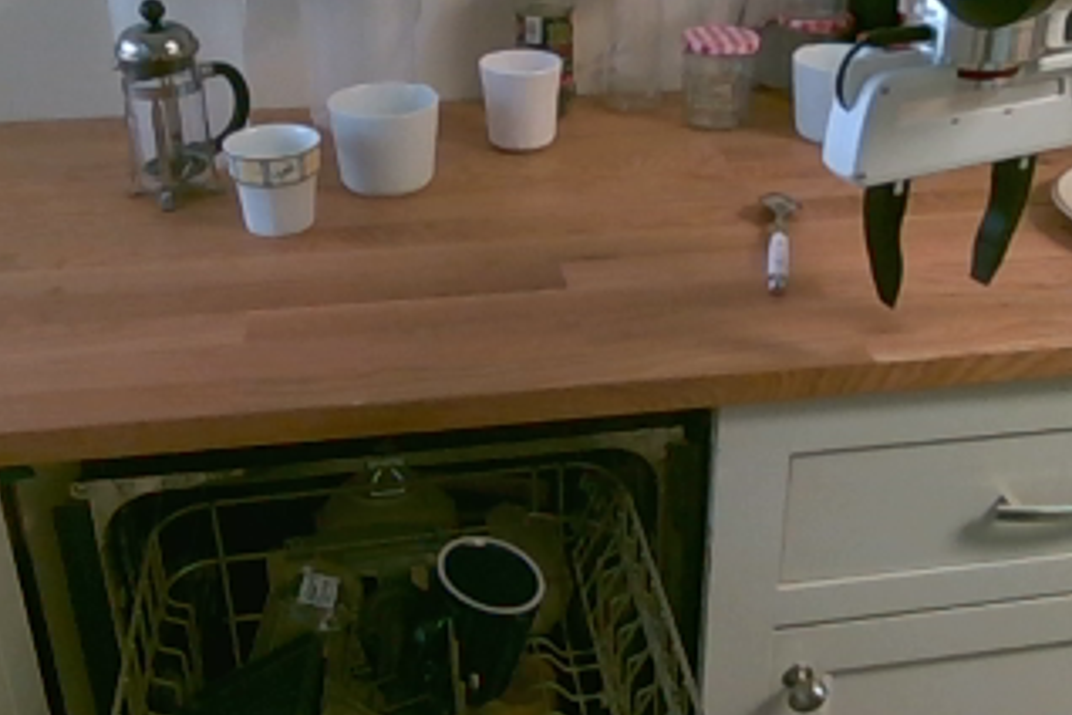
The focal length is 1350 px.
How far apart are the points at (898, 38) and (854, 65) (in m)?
0.03
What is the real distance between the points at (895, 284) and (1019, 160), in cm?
12.0
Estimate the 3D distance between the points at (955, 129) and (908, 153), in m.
0.04
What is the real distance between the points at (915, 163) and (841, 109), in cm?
6.4
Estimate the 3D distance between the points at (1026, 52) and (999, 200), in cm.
12.9
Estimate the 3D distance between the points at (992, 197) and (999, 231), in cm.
2.4
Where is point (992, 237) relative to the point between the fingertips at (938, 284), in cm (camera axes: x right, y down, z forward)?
3.7, -3.3, -0.1
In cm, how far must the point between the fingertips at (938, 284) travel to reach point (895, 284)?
5.1
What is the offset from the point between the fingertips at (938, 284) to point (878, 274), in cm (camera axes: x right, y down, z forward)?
-4.8, -0.7, -2.4
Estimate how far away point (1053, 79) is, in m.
0.89
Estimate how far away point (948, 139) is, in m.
0.87
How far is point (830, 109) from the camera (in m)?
0.85
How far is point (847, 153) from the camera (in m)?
0.84
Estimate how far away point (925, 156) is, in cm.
86.3
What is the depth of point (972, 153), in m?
0.88
